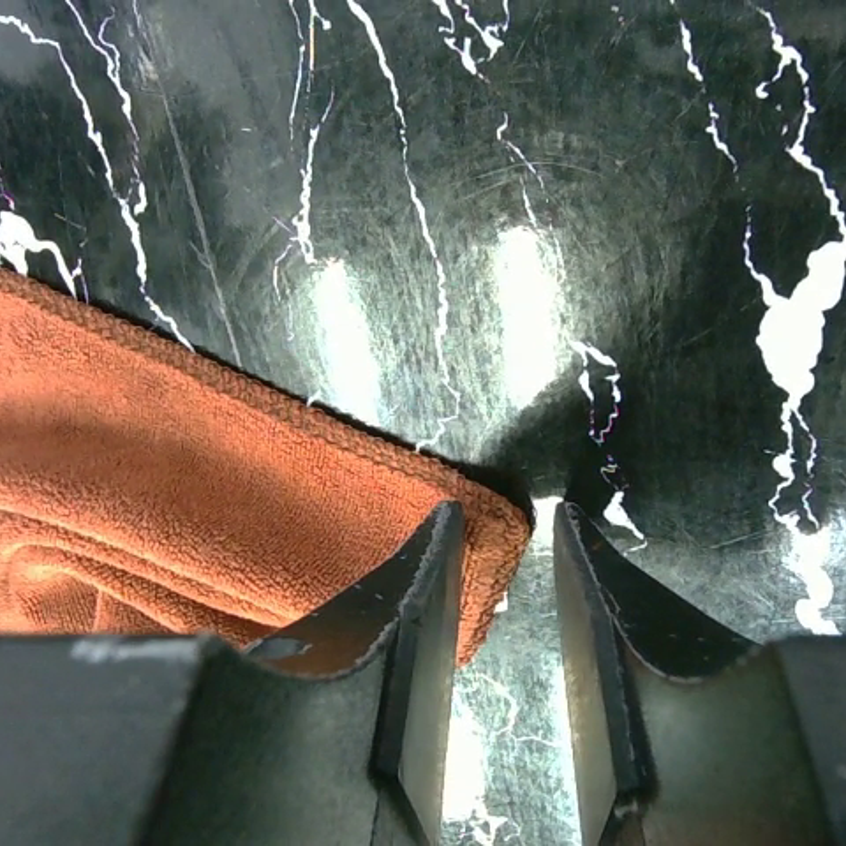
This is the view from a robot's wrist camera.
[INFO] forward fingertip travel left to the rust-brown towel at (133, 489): 20 millimetres
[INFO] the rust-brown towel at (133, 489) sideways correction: Left by 95 millimetres
